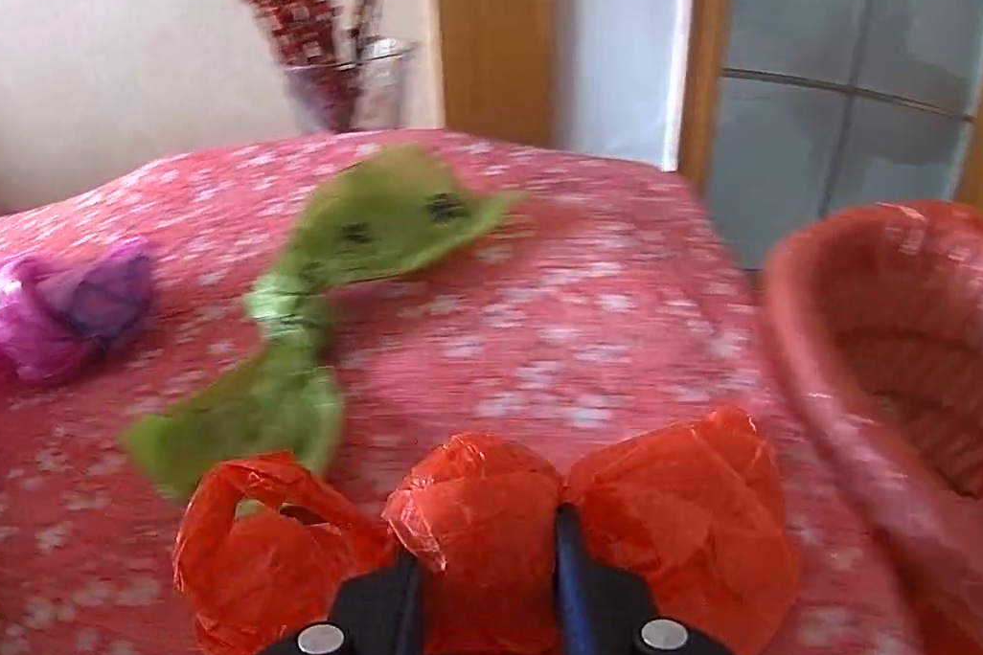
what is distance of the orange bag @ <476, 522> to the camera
105 millimetres.

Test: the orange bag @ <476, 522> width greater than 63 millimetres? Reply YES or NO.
NO.

